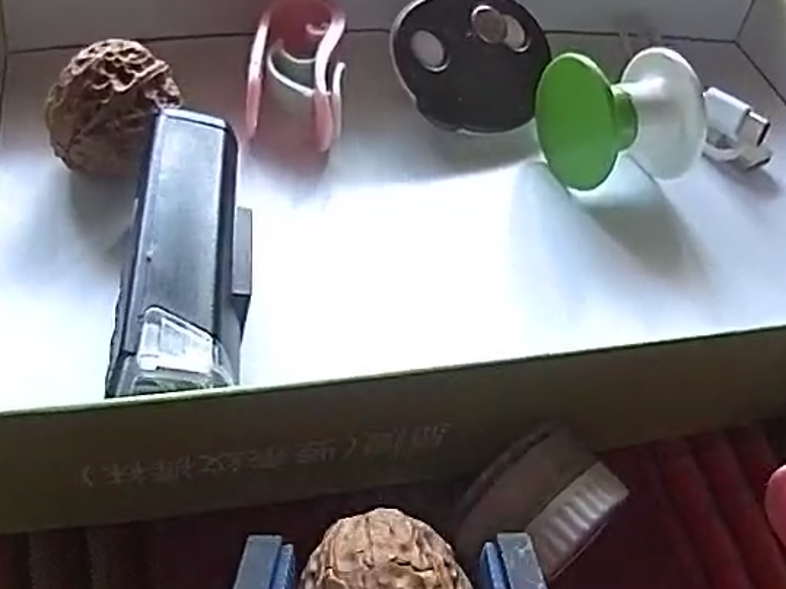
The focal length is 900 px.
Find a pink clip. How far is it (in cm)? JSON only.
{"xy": [293, 50], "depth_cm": 21.6}
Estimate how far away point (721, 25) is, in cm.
27.5
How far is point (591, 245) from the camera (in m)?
0.207
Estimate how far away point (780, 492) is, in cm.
14.0
